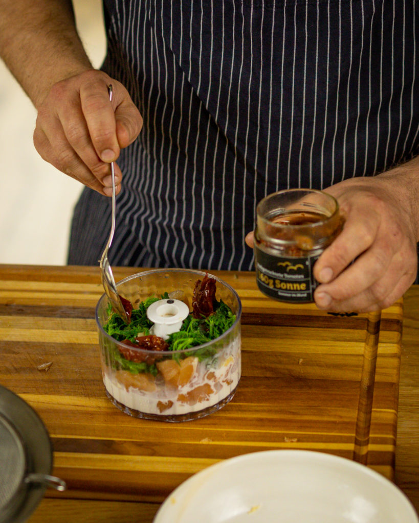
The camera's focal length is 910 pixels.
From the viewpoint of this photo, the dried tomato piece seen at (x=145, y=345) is 70 cm away.
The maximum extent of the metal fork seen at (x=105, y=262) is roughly 20 cm.
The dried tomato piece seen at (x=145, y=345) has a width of 2 cm.
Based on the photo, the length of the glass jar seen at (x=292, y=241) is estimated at 9 cm.
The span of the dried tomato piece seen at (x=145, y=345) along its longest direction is 4 cm.
